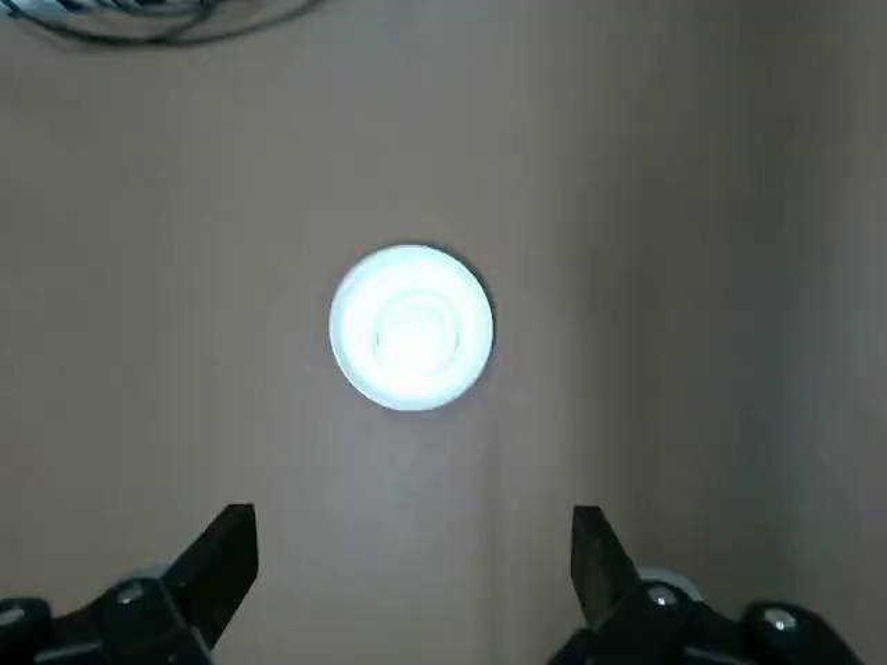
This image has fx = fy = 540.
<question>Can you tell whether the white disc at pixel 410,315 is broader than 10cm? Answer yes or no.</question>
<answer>Yes</answer>
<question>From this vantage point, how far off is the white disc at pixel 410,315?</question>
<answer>About 621mm</answer>
